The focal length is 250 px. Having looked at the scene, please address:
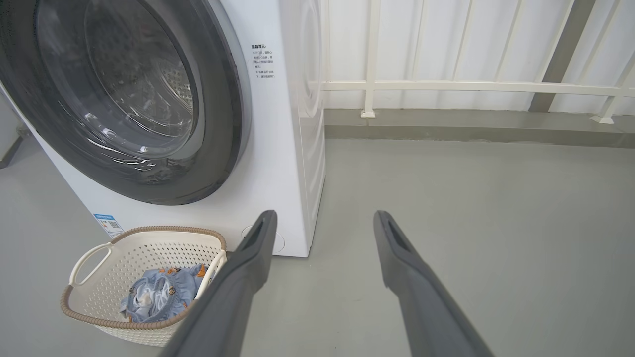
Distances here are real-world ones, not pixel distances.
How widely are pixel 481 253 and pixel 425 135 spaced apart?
626 mm

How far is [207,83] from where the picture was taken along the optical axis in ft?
1.117

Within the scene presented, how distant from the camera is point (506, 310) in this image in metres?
0.472

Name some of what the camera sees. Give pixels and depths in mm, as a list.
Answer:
- basket (144,248): 562 mm

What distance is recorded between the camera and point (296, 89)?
0.400 meters

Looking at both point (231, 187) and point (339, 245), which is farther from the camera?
point (339, 245)

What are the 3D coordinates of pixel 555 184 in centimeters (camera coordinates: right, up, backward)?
(77.7, -3.1, -77.1)

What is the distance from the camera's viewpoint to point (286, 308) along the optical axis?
512 mm

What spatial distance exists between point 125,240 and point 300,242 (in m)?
0.391

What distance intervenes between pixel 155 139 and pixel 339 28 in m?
0.868

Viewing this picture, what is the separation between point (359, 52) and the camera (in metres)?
1.063

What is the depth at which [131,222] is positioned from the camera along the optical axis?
603mm

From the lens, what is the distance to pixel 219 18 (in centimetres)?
30.2

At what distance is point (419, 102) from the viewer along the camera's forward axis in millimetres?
1225

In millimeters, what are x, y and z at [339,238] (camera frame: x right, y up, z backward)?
(60, -169, -656)

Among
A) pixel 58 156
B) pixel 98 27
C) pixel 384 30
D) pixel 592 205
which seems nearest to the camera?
pixel 98 27

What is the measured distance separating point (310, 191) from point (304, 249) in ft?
0.447

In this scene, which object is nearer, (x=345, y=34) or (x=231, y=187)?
(x=231, y=187)
